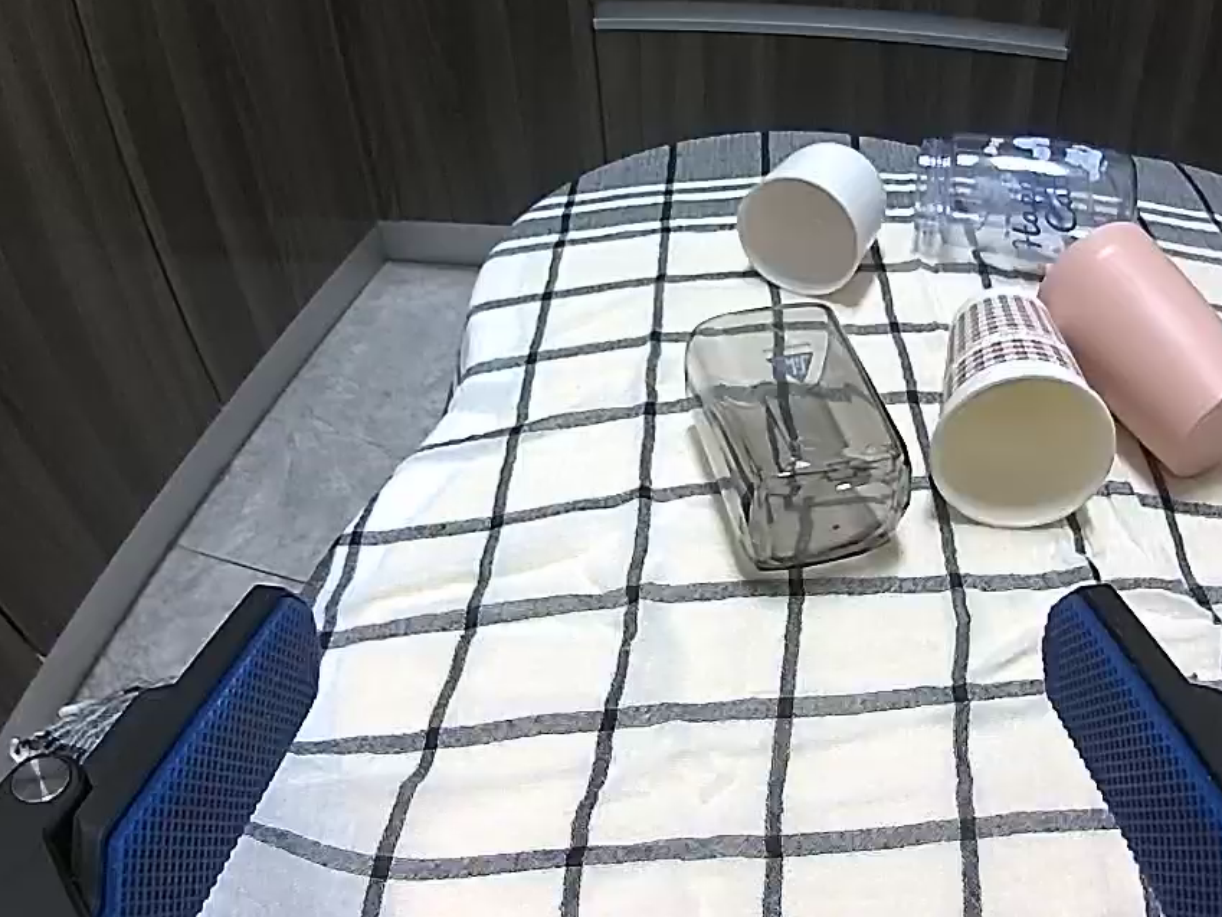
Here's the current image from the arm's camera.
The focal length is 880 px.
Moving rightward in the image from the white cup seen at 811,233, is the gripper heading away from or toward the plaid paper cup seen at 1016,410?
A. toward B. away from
A
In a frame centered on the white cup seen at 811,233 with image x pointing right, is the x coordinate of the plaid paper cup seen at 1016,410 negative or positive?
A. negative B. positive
B
